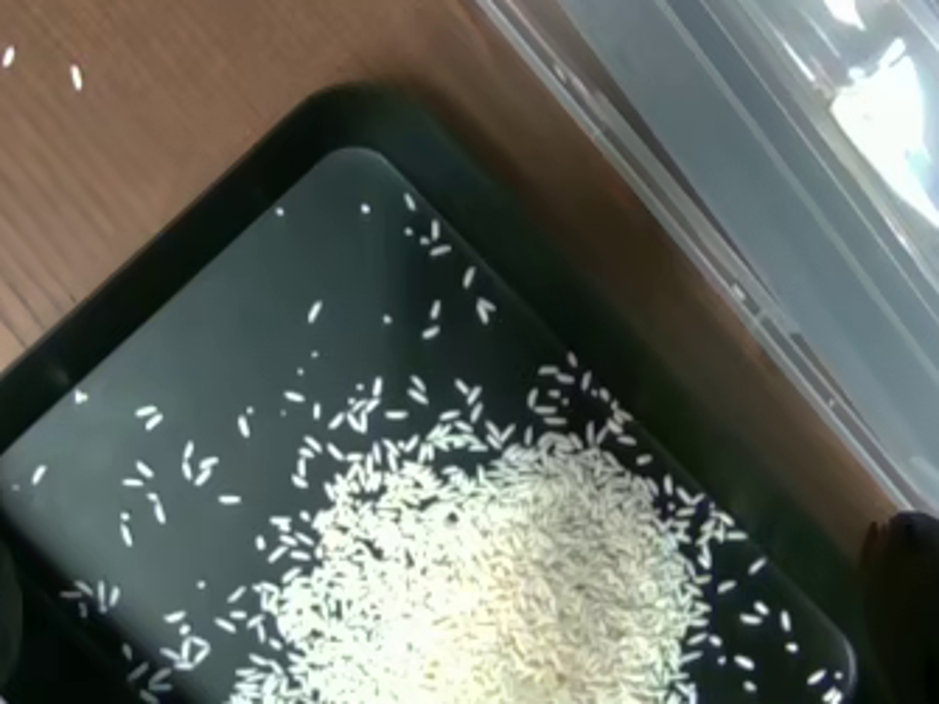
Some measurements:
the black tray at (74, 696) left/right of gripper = left
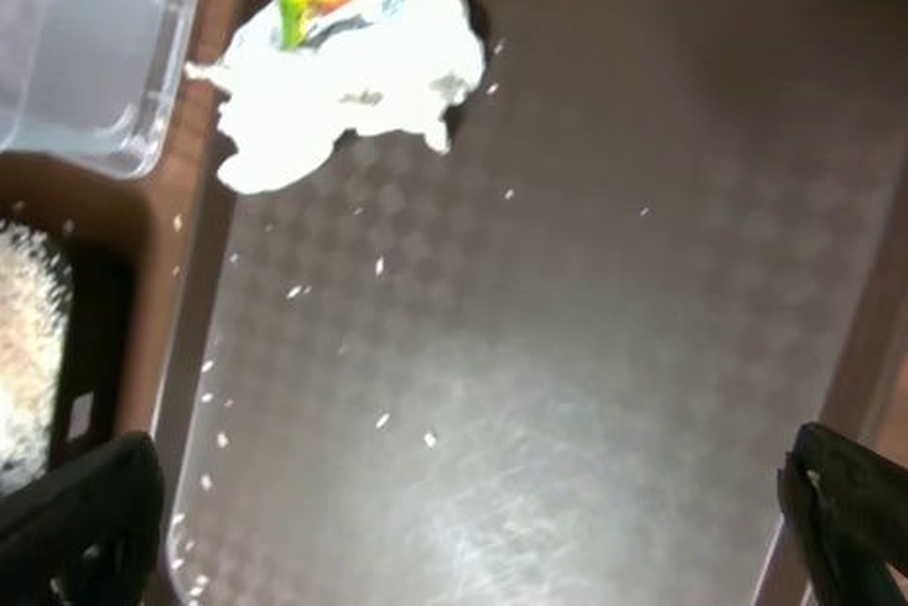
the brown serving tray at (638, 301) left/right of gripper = right
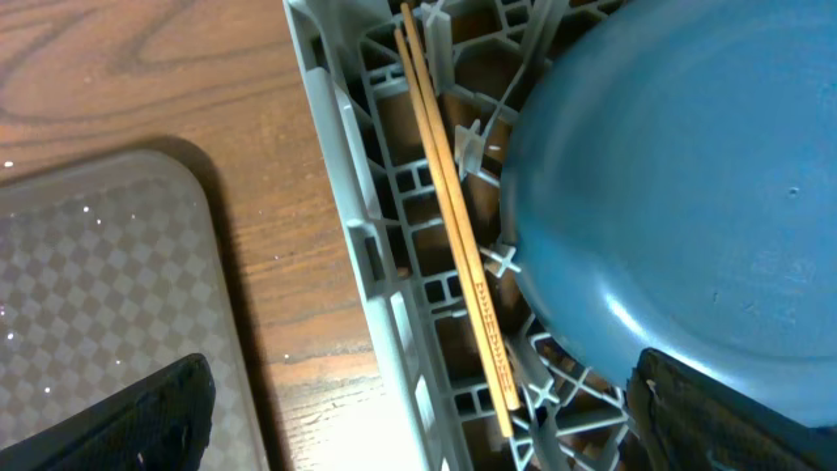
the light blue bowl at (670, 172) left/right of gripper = right
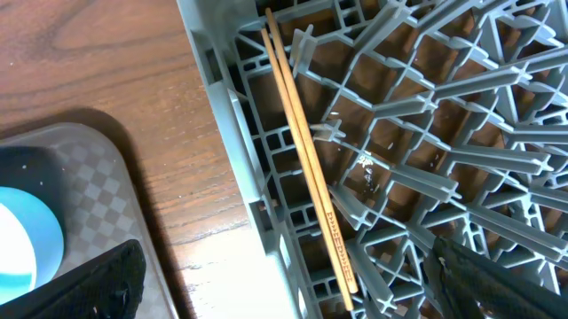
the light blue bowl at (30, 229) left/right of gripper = left
